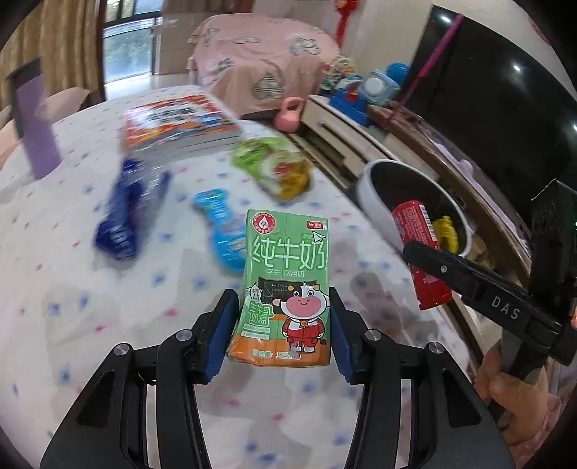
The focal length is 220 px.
If depth is the z coordinate along the optical axis, pointing away from the lens, is the depth of the blue wrapper higher than that of the green-yellow pouch at (277, 169)?

No.

Once the image is turned upside down by a half-turn rotation, is the blue wrapper on the right or left of the light-blue pouch at (224, 231)?

Right.

If I want to set a napkin beside the green-yellow pouch at (277, 169) on the side away from the blue wrapper, which side of the green-yellow pouch at (277, 169) is that in the image, right or left?

Right.

With only the camera's flash as light, would the blue wrapper receive more flash light than the green-yellow pouch at (277, 169)?

Yes.

